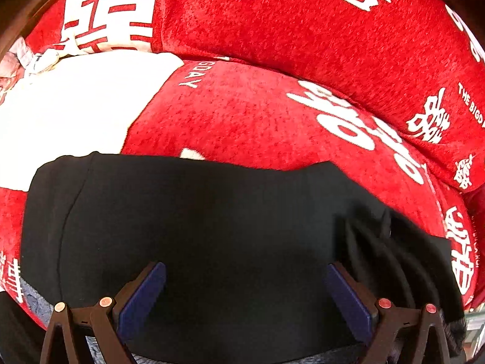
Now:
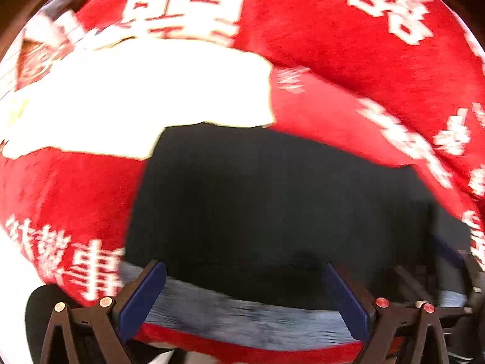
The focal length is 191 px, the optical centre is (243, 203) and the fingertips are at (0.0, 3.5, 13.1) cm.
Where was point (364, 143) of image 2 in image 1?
[265, 137]
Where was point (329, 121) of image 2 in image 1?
[216, 115]
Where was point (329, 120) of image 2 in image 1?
[215, 114]
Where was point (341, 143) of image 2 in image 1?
[217, 143]
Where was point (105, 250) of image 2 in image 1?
[19, 266]
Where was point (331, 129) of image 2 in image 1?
[210, 125]
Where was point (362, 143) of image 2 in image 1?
[259, 138]
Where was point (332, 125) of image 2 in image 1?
[216, 120]
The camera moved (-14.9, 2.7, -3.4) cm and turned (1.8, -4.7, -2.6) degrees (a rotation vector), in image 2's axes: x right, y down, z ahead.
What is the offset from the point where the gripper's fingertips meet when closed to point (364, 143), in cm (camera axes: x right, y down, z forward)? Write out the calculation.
In image 1: (265, 137)
Lens distortion: too large to triangulate
Depth by eye ≈ 24.9 cm
Right of the camera ≈ 19.4 cm
Down from the camera ≈ -9.7 cm
Offset = (right, down, depth) − fingertips = (19.4, -9.7, 24.9) − (0.0, 3.5, 13.1) = (19.4, -13.2, 11.8) cm
Between the fingers? no
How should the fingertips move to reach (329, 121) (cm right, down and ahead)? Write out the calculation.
In image 1: (216, 115)
Lens distortion: too large to triangulate
Depth by eye ≈ 25.8 cm
Right of the camera ≈ 13.6 cm
Down from the camera ≈ -13.0 cm
Offset = (right, down, depth) − fingertips = (13.6, -13.0, 25.8) − (0.0, 3.5, 13.1) = (13.6, -16.5, 12.7) cm
Between the fingers? no
